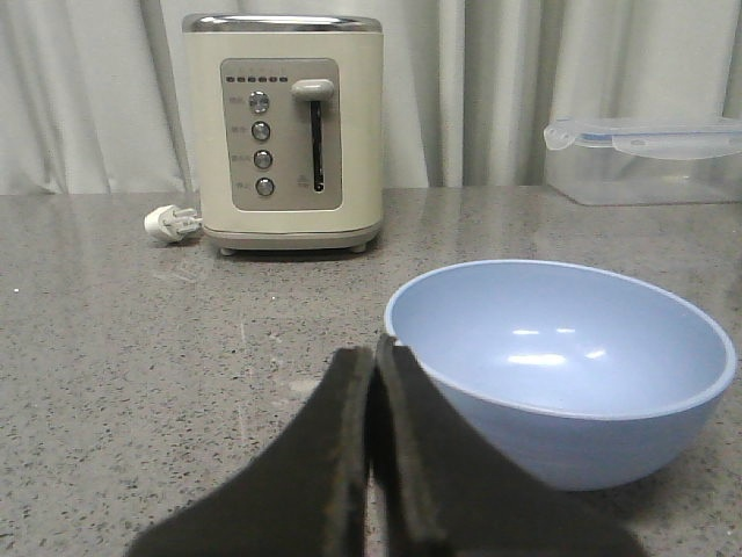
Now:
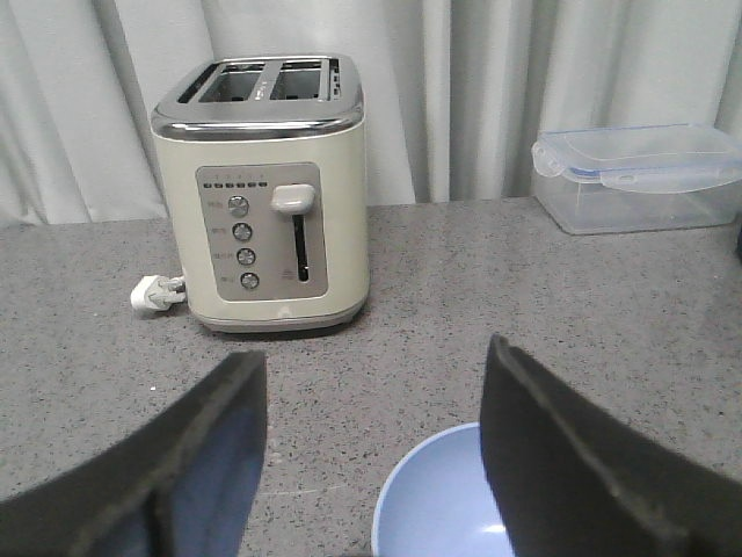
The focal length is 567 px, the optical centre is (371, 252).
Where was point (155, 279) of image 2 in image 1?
[170, 207]
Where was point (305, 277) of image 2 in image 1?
[320, 187]
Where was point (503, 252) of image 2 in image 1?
[517, 215]
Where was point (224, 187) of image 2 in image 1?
[246, 81]
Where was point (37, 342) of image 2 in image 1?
[46, 260]
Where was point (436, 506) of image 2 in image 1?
[451, 337]
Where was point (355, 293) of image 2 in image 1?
[369, 212]
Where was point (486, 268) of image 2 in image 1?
[500, 224]
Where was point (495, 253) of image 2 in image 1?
[509, 216]
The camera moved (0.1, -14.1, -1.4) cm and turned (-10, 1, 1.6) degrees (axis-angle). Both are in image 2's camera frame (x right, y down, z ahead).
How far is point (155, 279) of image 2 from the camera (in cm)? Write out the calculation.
In image 1: (170, 207)
Lens distortion: small
Corrected for the turn = (170, 207) rotated by (10, -1, -1.6) degrees = (150, 110)
Disparity in y = 110 - 279 = -169 px
Pixels from centre = 110 - 252 = -142 px
Depth = (focal length * move down - pixels from centre * move ahead) / disparity = (567 * (-14.1) - (-142) * (-1.4)) / (-169) = (-7994.7 - 198.8) / (-169) = -8193.5 / (-169) = 48.5 cm
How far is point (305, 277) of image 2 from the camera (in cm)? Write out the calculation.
In image 1: (320, 187)
Lens distortion: small
Corrected for the turn = (320, 187) rotated by (10, -1, -1.6) degrees = (305, 85)
Disparity in y = 85 - 277 = -192 px
Pixels from centre = 85 - 252 = -167 px
Depth = (focal length * move down - pixels from centre * move ahead) / disparity = (567 * (-14.1) - (-167) * (-1.4)) / (-192) = (-7994.7 - 233.8) / (-192) = -8228.5 / (-192) = 42.9 cm
